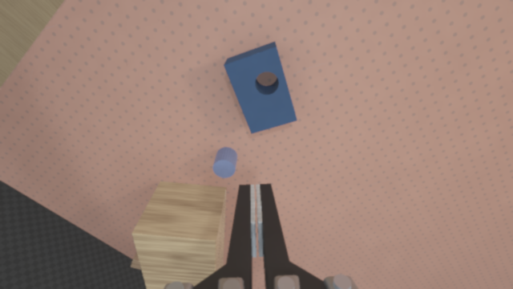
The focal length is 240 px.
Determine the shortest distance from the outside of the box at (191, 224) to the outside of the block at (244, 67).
About 10 centimeters

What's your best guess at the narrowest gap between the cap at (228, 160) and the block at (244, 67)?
About 4 centimeters

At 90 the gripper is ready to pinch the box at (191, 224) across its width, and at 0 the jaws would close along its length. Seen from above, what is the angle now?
About 83°

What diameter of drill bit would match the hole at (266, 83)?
About 2 centimeters

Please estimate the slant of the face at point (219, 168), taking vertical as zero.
About 90°

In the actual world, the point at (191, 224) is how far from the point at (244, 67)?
About 16 centimeters

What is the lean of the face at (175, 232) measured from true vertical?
About 0°

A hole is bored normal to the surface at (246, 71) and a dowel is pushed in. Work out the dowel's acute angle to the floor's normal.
About 0°

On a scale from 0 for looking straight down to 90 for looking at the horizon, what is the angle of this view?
About 32°

